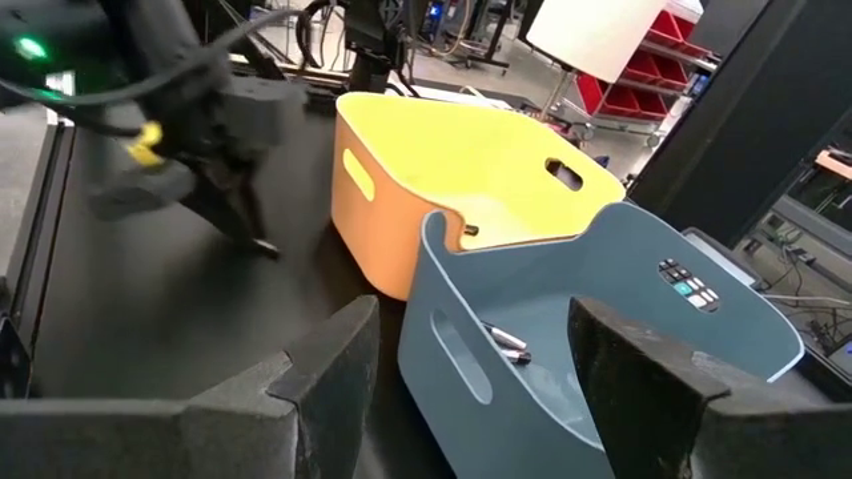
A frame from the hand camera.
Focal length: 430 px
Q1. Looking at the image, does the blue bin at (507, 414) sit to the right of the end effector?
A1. yes

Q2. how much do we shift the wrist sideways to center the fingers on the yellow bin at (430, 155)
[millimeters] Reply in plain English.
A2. The lateral shift required before the jaws line up with the yellow bin at (430, 155) is 11 millimeters left.

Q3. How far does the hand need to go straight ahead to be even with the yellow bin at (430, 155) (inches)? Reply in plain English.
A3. For the fingertips to be even with the yellow bin at (430, 155), the arm must advance 16.9 inches.

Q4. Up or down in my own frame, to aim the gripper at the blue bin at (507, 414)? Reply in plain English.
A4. For pointing at the blue bin at (507, 414), the required vertical shift in the end effector's frame is down.

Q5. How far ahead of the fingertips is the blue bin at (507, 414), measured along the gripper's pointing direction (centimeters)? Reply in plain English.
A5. Counting only the direction the gripper points, the blue bin at (507, 414) is ahead of the jaw tips by 7.3 centimeters.

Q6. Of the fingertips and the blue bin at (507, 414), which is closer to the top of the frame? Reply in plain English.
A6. The fingertips are nearer the top of the frame than the blue bin at (507, 414).

